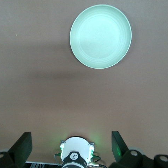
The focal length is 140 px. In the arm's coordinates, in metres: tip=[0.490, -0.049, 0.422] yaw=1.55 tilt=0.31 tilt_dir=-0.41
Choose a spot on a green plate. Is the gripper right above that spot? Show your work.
Green plate: at (101, 37)
Spot straight below the gripper: (89, 58)
Error right in the image ≈ 0.043 m
Error up in the image ≈ 0.083 m
Image right, in the arm's axes = (cos(yaw), sin(yaw)) = (cos(1.55), sin(1.55)) = (0.021, 1.000)
Image up, in the arm's axes = (-sin(yaw), cos(yaw)) = (-1.000, 0.021)
Move = error right · image right + error up · image up = 0.043 · (0.021, 1.000) + 0.083 · (-1.000, 0.021) = (-0.082, 0.045) m
Target = tip + move = (0.490, -0.049) + (-0.082, 0.045) = (0.408, -0.004) m
Distance to move = √((-0.082)² + 0.045²) = 0.094 m
Lined up (within 0.02 m)? 0.094 ≥ 0.02, so no
